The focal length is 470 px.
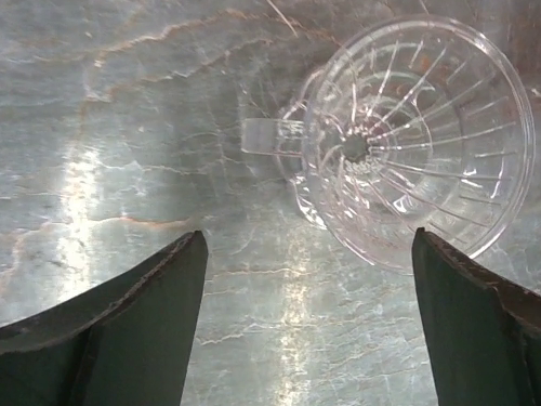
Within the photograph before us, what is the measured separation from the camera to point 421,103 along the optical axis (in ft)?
0.771

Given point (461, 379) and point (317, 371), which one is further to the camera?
point (317, 371)

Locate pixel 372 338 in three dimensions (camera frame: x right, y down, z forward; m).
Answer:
(0.062, 0.081, 0.279)

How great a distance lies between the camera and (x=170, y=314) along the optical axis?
4.44 inches

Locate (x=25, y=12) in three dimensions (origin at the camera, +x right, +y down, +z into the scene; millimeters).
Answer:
(-114, -90, 226)

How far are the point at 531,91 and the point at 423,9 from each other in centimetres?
9.1

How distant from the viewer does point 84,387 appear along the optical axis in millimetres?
73

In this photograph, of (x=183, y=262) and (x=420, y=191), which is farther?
(x=420, y=191)

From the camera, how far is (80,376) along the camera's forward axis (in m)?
0.072

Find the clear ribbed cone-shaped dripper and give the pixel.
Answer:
(417, 141)

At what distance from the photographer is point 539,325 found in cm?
7.3

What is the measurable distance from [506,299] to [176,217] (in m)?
0.188

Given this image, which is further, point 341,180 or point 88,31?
point 341,180

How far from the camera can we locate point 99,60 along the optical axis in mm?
234

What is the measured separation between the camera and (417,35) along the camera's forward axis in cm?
18.4

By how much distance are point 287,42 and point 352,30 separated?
0.127ft

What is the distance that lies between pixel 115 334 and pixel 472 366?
68mm

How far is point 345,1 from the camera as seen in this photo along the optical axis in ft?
0.834
